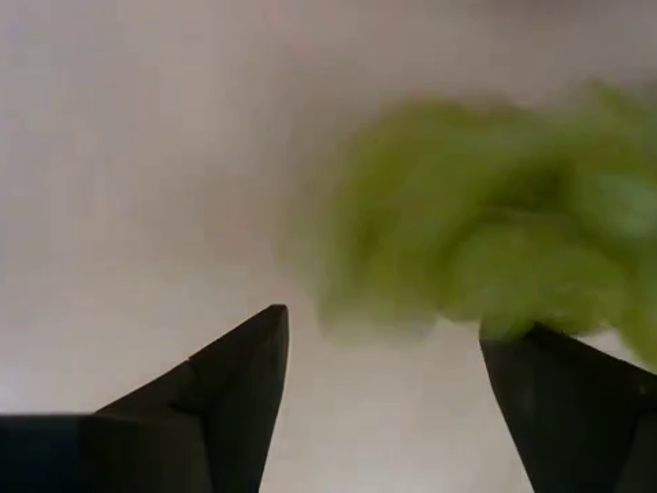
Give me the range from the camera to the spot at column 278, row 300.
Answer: 13.8 cm
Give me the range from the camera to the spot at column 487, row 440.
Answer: 17.5 cm
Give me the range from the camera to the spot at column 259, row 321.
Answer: 9.4 cm
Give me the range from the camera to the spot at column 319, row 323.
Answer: 14.4 cm
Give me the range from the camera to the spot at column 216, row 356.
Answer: 7.7 cm
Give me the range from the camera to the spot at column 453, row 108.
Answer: 12.7 cm
